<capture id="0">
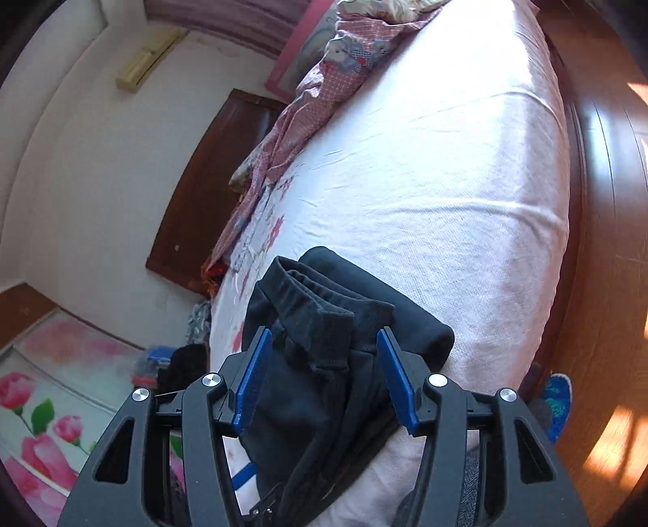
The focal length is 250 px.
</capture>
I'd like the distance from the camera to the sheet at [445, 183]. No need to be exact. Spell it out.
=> twenty-one centimetres
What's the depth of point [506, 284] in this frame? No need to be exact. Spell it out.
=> fourteen centimetres
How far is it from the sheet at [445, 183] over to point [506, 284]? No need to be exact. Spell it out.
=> twelve centimetres
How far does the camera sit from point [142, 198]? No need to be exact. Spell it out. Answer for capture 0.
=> one hundred sixty-six centimetres
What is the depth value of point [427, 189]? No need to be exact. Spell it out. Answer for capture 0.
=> twenty-three centimetres
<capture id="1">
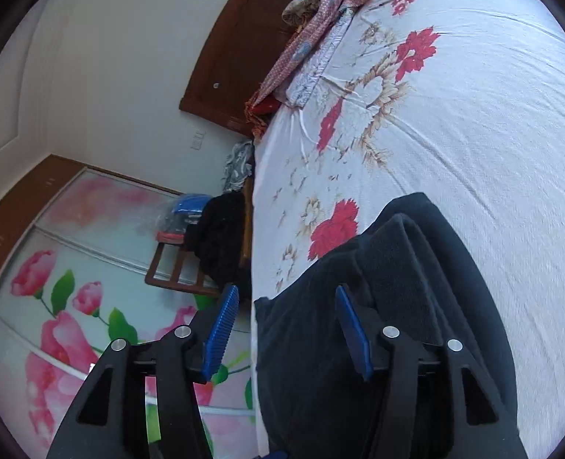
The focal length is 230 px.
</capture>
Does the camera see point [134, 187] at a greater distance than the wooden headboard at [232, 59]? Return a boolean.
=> true
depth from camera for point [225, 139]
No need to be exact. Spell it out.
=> one hundred seventy centimetres
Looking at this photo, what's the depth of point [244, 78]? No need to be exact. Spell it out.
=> one hundred thirty-four centimetres
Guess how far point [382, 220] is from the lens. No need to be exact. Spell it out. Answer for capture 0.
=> twenty-eight centimetres
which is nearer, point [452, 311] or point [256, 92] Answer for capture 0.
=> point [452, 311]
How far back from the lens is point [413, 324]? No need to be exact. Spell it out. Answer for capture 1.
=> nine centimetres
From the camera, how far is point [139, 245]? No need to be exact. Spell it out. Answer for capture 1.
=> one hundred thirty-eight centimetres
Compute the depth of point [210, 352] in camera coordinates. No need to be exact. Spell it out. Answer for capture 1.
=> seven centimetres
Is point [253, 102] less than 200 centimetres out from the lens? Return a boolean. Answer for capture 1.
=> true
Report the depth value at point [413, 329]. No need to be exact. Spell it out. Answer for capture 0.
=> sixteen centimetres
